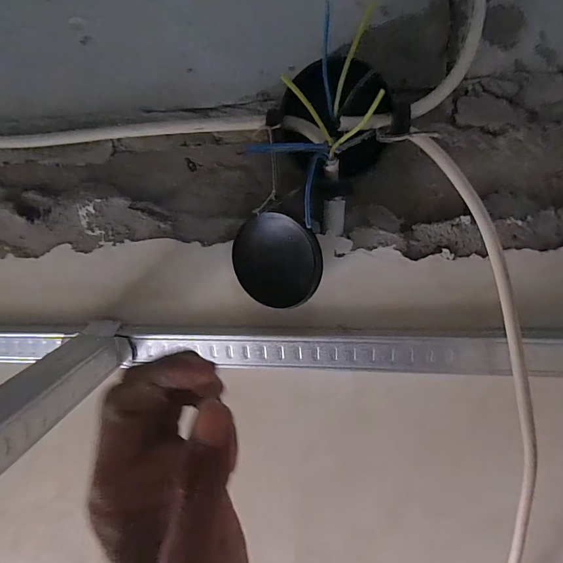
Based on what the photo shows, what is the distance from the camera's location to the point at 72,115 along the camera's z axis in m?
0.343

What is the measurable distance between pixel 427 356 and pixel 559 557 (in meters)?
0.274

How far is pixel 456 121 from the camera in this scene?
297 millimetres

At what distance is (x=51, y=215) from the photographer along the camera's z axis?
356mm

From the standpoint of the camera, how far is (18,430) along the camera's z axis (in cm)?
25.4

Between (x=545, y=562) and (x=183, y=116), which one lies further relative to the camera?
(x=545, y=562)

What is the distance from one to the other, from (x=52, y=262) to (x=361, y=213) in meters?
0.296

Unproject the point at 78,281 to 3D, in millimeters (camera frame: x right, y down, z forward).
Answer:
(-196, 0, 366)

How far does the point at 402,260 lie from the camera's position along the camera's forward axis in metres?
0.314

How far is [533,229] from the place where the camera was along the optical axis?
0.295 metres

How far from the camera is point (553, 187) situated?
0.972 ft

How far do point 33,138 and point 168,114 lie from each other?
133 mm

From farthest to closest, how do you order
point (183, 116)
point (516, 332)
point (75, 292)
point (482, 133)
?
point (75, 292), point (183, 116), point (482, 133), point (516, 332)

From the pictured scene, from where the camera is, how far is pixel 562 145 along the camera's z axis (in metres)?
0.290

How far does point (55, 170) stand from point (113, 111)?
78 mm

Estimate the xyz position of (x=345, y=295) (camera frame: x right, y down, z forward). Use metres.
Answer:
(0.056, 0.012, 0.331)

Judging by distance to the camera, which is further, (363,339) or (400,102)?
(363,339)

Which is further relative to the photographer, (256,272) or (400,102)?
(256,272)

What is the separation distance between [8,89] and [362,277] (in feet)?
1.197

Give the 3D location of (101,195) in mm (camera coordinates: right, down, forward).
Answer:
(-164, -78, 344)

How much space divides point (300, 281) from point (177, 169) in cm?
15.1

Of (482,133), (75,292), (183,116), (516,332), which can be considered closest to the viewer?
(516,332)

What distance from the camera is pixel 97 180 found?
34.4 cm
